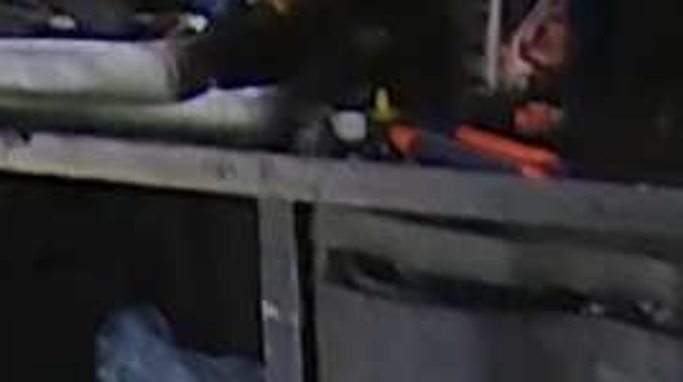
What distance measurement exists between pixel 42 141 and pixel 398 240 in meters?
0.23

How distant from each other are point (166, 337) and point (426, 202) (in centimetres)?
49.6

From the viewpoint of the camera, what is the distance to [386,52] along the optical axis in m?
1.02

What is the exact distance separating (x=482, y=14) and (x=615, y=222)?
16.1 cm

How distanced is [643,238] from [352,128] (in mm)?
204

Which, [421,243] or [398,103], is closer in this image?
[421,243]

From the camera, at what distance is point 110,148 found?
0.88m

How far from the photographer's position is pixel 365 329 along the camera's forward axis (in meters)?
0.87

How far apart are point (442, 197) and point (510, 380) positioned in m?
0.11

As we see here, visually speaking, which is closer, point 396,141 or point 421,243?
point 421,243

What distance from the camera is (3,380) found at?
118.2 centimetres

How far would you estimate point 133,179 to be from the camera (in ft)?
2.92

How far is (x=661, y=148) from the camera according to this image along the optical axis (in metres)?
0.94

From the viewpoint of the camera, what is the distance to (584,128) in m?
0.96

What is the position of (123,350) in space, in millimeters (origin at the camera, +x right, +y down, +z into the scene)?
(-181, 132, 1259)

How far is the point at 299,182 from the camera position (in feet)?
2.80

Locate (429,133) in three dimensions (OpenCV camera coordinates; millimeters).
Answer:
(52, -34, 898)

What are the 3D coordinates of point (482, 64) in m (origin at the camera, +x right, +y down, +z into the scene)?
(0.084, -0.075, 0.910)

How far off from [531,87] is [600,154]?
0.231ft

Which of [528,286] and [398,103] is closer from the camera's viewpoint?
[528,286]

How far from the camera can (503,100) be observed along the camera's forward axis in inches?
35.42
